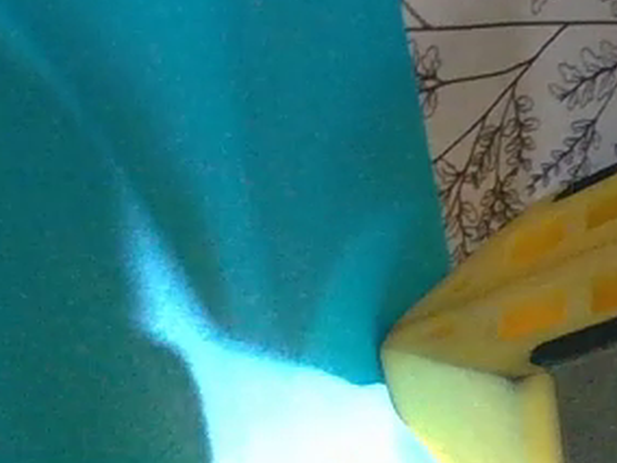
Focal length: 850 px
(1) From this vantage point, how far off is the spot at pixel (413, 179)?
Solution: That's 12.5 cm.
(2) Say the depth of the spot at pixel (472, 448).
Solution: I'd estimate 11.4 cm.
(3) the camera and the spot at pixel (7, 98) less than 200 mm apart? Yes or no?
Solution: Yes.
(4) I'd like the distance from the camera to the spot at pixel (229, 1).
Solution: Its depth is about 10.3 cm.
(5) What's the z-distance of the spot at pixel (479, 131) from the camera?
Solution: Somewhere near 12.9 cm.
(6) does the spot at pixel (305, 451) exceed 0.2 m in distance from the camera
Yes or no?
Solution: No.
